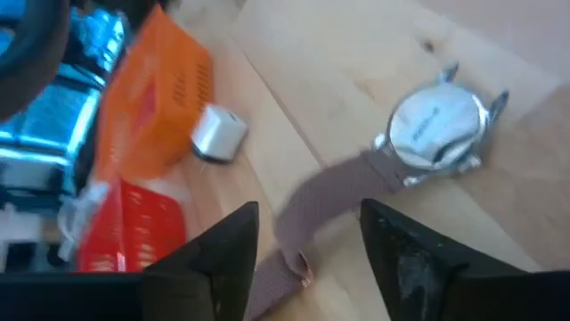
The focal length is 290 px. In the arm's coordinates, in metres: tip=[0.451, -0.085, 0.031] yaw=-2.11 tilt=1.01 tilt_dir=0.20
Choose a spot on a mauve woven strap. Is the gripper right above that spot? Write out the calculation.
Mauve woven strap: pixel (367, 176)
Where the gripper would land: (367, 222)
Offset right in the picture ≈ 0.009 m
Offset up in the picture ≈ 0.018 m
Picture right, in the arm's axes = (cos(yaw), sin(yaw)) = (cos(-2.11), sin(-2.11)) = (-0.513, -0.858)
Picture up, in the arm's axes = (-sin(yaw), cos(yaw)) = (0.858, -0.513)
Move = offset right × picture right + offset up × picture up = 0.009 × (-0.513, -0.858) + 0.018 × (0.858, -0.513) = (0.011, -0.017) m
Target = tip + move = (0.451, -0.085) + (0.011, -0.017) = (0.462, -0.102) m
Distance to move = √(0.011² + (-0.017)²) = 0.02025 m
Lined up (within 0.02 m)? 0.02025 ≥ 0.02, so no
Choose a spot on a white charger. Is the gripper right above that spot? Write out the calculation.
White charger: pixel (220, 130)
Where the gripper would land: (367, 222)
Offset right in the picture ≈ -0.089 m
Offset up in the picture ≈ 0.068 m
Picture right, in the arm's axes = (cos(yaw), sin(yaw)) = (cos(-2.11), sin(-2.11)) = (-0.513, -0.858)
Picture up, in the arm's axes = (-sin(yaw), cos(yaw)) = (0.858, -0.513)
Move = offset right × picture right + offset up × picture up = -0.089 × (-0.513, -0.858) + 0.068 × (0.858, -0.513) = (0.104, 0.041) m
Target = tip + move = (0.451, -0.085) + (0.104, 0.041) = (0.555, -0.044) m
Distance to move = √(0.104² + 0.041²) = 0.112 m
Lined up (within 0.02 m)? 0.112 ≥ 0.02, so no
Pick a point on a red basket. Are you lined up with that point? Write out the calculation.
Red basket: pixel (137, 232)
Where the gripper would land: (367, 222)
Offset right in the picture ≈ -0.159 m
Offset up in the picture ≈ 0.003 m
Picture right, in the arm's axes = (cos(yaw), sin(yaw)) = (cos(-2.11), sin(-2.11)) = (-0.513, -0.858)
Picture up, in the arm's axes = (-sin(yaw), cos(yaw)) = (0.858, -0.513)
Move = offset right × picture right + offset up × picture up = -0.159 × (-0.513, -0.858) + 0.003 × (0.858, -0.513) = (0.084, 0.135) m
Target = tip + move = (0.451, -0.085) + (0.084, 0.135) = (0.535, 0.050) m
Distance to move = √(0.084² + 0.135²) = 0.159 m
Lined up (within 0.02 m)? 0.159 ≥ 0.02, so no
